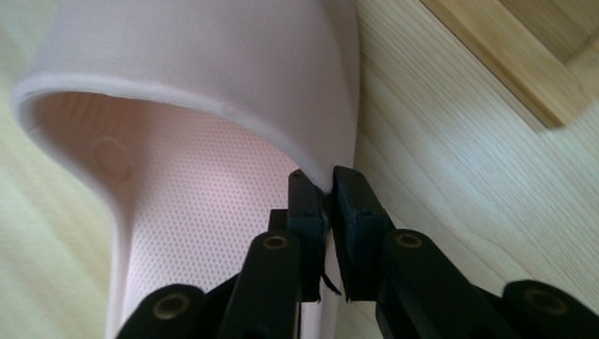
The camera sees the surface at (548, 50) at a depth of 148 mm.
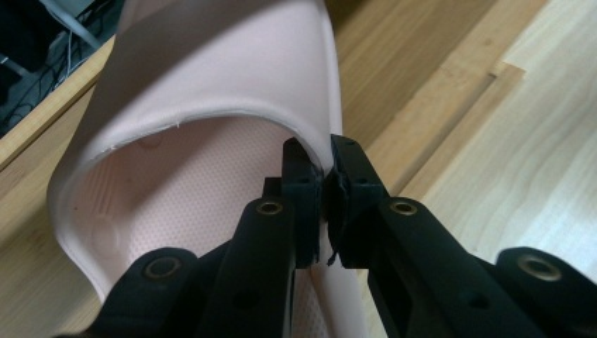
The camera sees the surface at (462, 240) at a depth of 295 mm.
